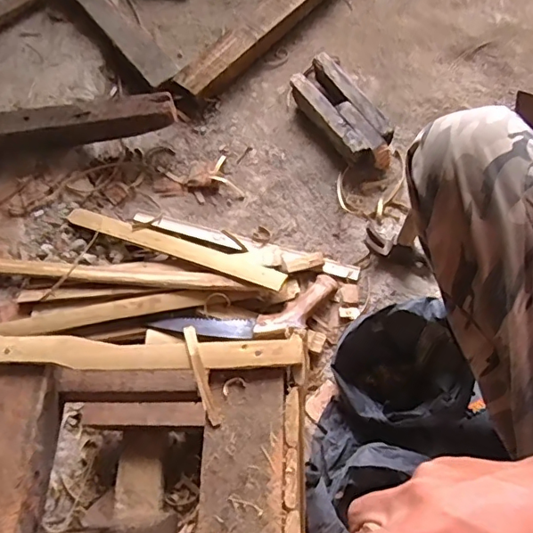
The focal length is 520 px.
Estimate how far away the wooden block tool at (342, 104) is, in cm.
95.3
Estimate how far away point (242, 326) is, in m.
0.77
